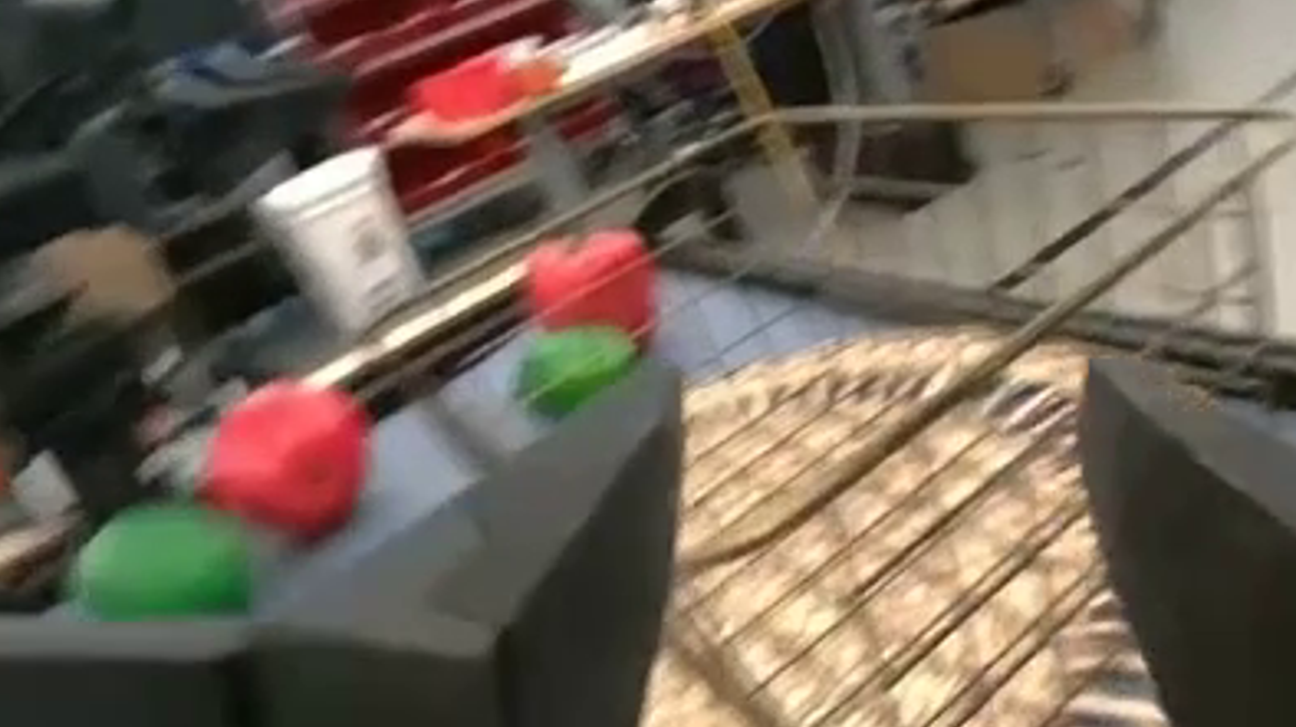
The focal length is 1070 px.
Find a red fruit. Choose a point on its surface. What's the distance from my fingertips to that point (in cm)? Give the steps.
Where the fingertips would meet: at (880, 399), depth ≈ 10.9 cm
Red fruit: at (287, 472), depth ≈ 52.5 cm
Ahead = object depth - fingertip depth = 52.5 - 10.9 = 41.6 cm
Right of the fingertips ≈ -25.4 cm
Down from the fingertips ≈ 10.8 cm
Distance = √(ahead² + right² + down²) = √(41.6² + (-25.4)² + 10.8²) = 49.9 cm
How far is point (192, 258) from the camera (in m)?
3.60
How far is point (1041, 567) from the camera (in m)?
0.35
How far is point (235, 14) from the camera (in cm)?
371.4
